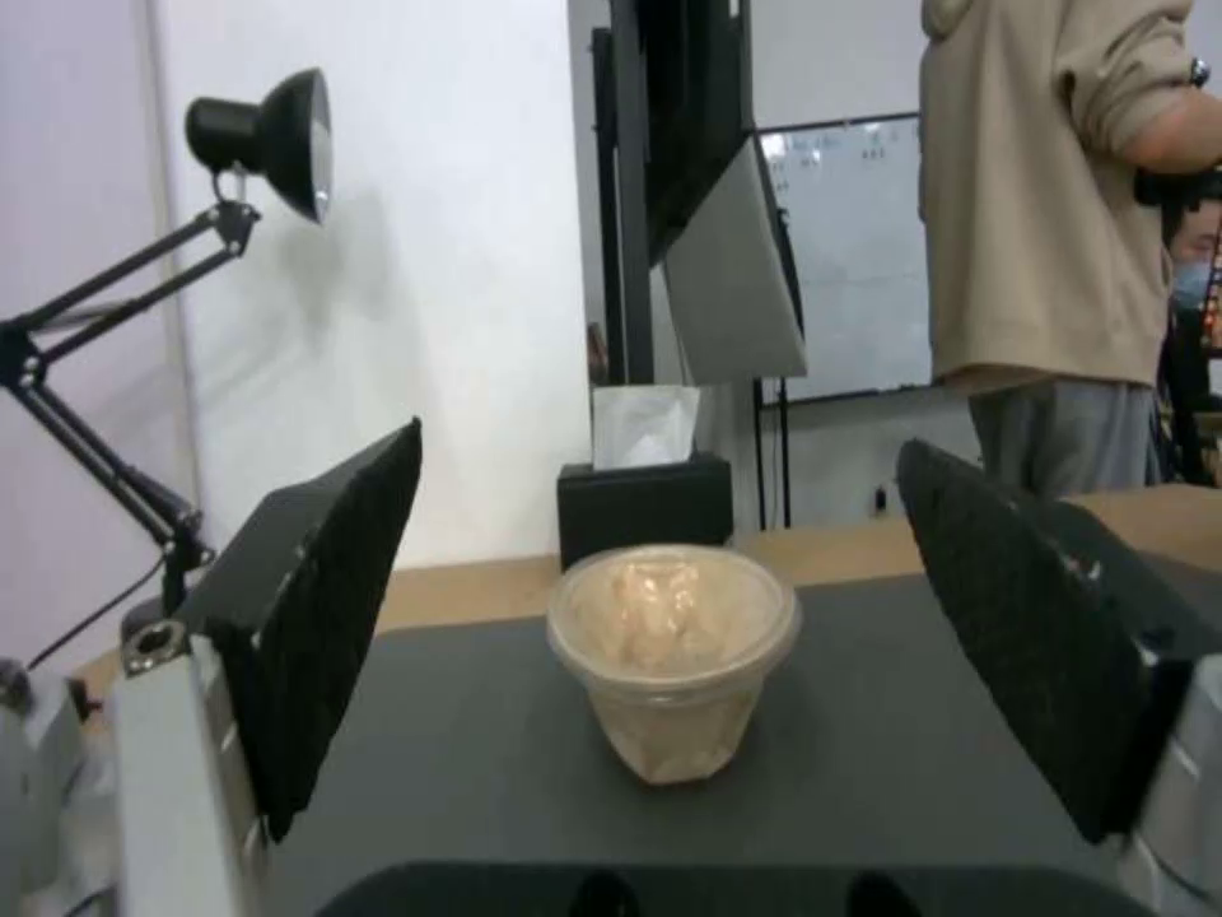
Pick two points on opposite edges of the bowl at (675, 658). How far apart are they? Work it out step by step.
Actual size: about 14.3 cm
Edges: (553, 593), (756, 702)
Size in the image = sqrt((756 - 553)^2 + (702 - 593)^2) = 230 px
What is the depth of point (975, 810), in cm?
31.4
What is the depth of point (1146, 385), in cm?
104.7
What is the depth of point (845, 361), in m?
2.89
